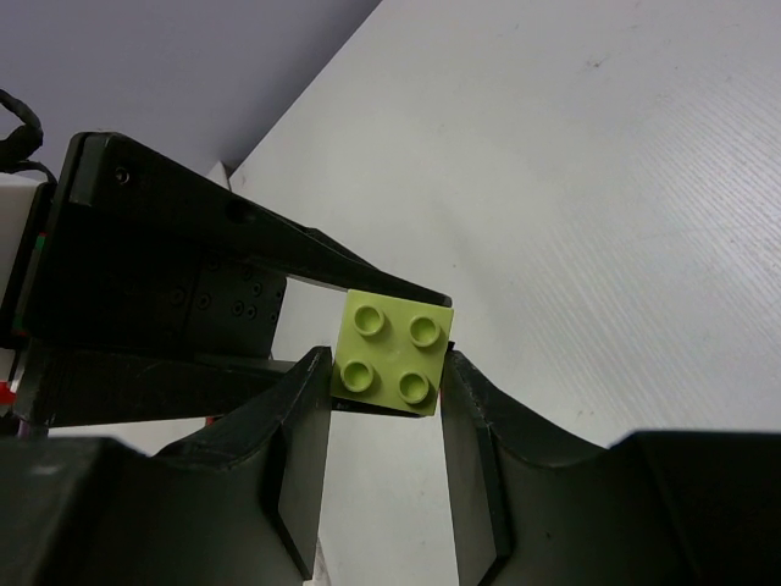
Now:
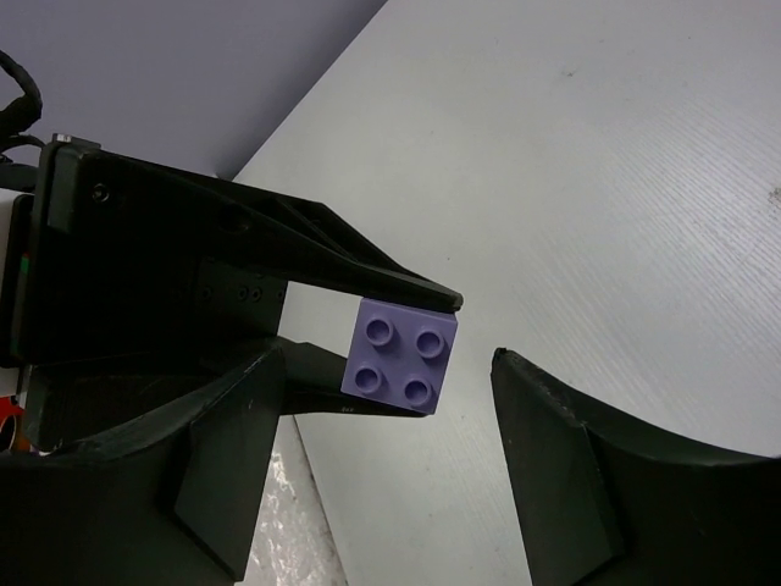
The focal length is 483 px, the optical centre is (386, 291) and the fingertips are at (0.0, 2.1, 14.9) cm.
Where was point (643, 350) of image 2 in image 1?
[664, 385]
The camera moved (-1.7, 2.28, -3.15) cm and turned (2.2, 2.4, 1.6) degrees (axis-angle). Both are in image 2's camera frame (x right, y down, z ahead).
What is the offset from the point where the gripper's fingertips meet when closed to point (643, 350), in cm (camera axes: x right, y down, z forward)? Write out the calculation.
Same point in image 1: (664, 385)
Lens distortion: small
With the camera's turn undone = (664, 385) rotated by (-2.2, -2.4, -1.6) degrees = (642, 395)
Disparity in y = 395 - 350 = 45 px
Pixels from centre = 395 - 291 = 104 px
Depth = (focal length · move down - pixels from centre · move ahead) / disparity = (483 · 2.28 - 104 · (-3.15)) / 45 = (1101.24 - (-327.6)) / 45 = 1428.84 / 45 = 31.8 cm
Right of the camera ≈ 17.2 cm
Down from the camera ≈ 4.0 cm
Offset = (right, down, depth) - fingertips = (17.2, 4.0, 31.8) - (0.0, 2.1, 14.9) = (17.2, 1.9, 16.9) cm
Between the fingers? no
